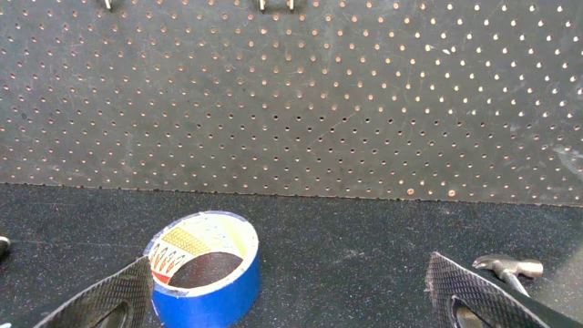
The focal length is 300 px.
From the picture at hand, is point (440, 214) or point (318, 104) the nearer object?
point (318, 104)

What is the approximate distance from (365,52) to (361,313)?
242 millimetres

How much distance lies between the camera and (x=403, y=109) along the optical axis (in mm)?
321

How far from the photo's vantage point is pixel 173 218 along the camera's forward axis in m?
0.343

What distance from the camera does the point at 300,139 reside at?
1.131 feet

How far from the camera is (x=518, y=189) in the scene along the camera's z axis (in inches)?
14.10

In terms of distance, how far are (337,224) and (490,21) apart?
250 mm

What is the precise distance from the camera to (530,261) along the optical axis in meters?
0.267

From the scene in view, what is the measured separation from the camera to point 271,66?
310 millimetres

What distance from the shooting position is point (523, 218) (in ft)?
1.135

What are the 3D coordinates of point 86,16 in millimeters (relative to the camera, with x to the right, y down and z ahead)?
(-205, -152, 299)

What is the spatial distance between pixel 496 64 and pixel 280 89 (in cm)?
21.8

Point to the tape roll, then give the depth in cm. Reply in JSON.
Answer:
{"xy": [205, 264], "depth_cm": 28.4}

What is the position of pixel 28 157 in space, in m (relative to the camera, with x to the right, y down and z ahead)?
(-0.335, -0.012, 0.380)

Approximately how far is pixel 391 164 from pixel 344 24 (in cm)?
16.4

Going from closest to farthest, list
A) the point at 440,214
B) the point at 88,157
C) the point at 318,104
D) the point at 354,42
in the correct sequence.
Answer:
the point at 354,42 < the point at 318,104 < the point at 440,214 < the point at 88,157

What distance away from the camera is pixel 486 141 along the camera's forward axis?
0.332 meters

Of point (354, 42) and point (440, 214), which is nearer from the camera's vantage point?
point (354, 42)
